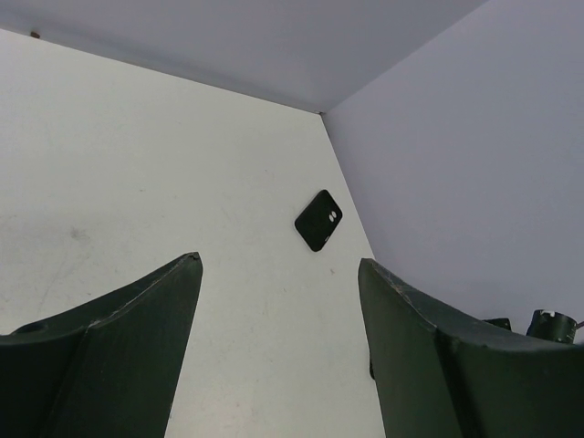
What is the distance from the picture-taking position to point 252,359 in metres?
0.492

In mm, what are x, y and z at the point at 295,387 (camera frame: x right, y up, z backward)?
(8, -242, -527)

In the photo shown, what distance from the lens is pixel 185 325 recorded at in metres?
0.133

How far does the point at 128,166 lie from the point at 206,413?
1.051 feet

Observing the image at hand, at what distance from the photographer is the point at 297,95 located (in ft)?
2.649

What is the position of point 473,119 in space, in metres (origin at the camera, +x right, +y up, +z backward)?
(0.376, 0.212, -0.731)

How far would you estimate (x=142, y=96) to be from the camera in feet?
1.711

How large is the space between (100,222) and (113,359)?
377 mm

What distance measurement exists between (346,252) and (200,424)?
446 mm

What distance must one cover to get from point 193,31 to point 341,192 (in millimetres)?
458

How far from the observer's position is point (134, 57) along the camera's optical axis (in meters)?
0.541

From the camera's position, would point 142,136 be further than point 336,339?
No

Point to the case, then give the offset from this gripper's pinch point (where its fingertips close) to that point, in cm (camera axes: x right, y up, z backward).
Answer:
(319,219), offset (6.5, 2.4, -57.2)

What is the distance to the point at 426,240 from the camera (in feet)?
2.657

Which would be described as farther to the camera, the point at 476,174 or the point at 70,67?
the point at 476,174

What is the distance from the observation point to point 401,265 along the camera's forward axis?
85.1 cm

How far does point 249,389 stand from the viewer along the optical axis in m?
0.471

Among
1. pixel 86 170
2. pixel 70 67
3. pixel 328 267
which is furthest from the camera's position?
pixel 328 267
